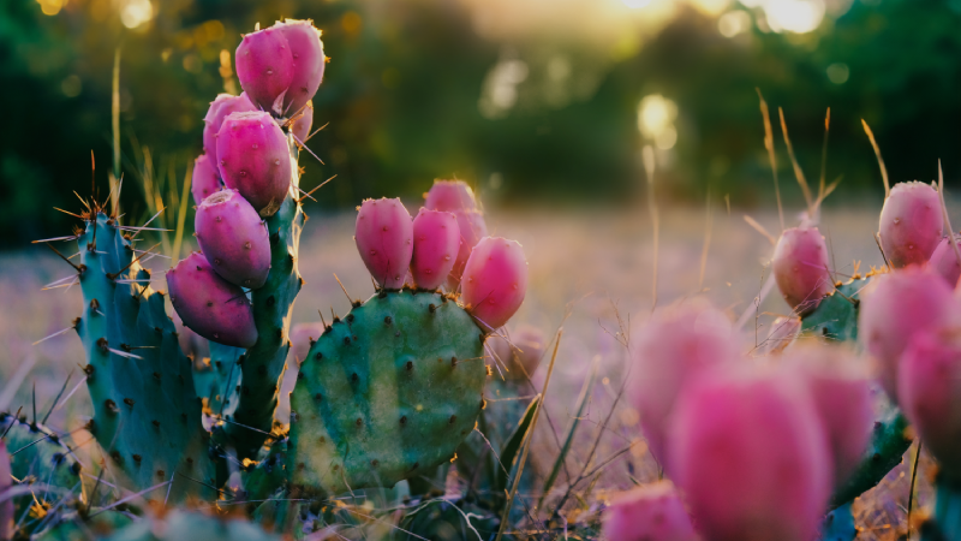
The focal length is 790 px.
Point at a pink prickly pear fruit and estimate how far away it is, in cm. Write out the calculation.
Position in the image: (675, 362)
Edge pixels: (642, 428), (708, 302)
Apparent size = √((708 − 642)² + (428 − 302)²) = 142 px
Real size ≈ 5.0 cm
Depth = focal length × real size / apparent size = 790 × 5.0 / 142 = 27.8 cm
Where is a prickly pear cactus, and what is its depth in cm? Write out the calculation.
Position in the image: (138, 370)
Edge pixels: (93, 212), (174, 500)
Apparent size = √((174 − 93)² + (500 − 212)²) = 299 px
Real size ≈ 17.4 cm
Depth = focal length × real size / apparent size = 790 × 17.4 / 299 = 46.0 cm
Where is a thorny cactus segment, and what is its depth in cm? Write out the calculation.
Position in the image: (268, 326)
Edge pixels: (242, 458), (292, 138)
Apparent size = √((292 − 242)² + (458 − 138)²) = 324 px
Real size ≈ 19.8 cm
Depth = focal length × real size / apparent size = 790 × 19.8 / 324 = 48.3 cm
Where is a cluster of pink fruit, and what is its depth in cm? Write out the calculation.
Position in the image: (246, 178)
Edge pixels: (206, 337), (290, 22)
Apparent size = √((290 − 206)² + (337 − 22)²) = 326 px
Real size ≈ 18.4 cm
Depth = focal length × real size / apparent size = 790 × 18.4 / 326 = 44.6 cm
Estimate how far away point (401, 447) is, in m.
0.462
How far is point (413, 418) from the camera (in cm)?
46.3
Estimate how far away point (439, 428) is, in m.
0.464
